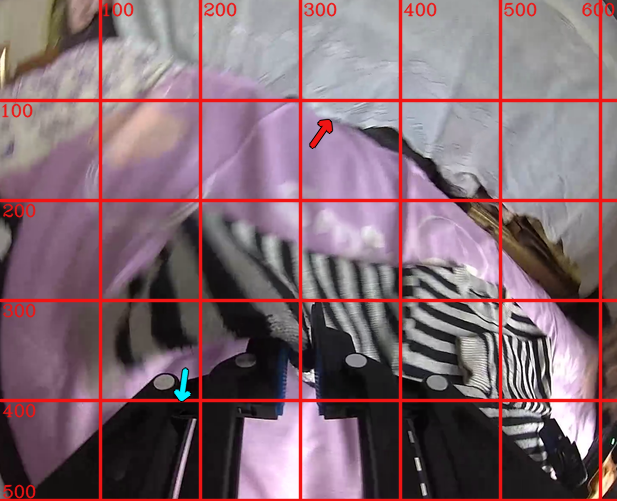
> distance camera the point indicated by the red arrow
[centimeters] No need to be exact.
46
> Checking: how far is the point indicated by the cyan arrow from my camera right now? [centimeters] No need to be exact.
6
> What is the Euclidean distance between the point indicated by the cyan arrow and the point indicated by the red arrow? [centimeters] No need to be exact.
50
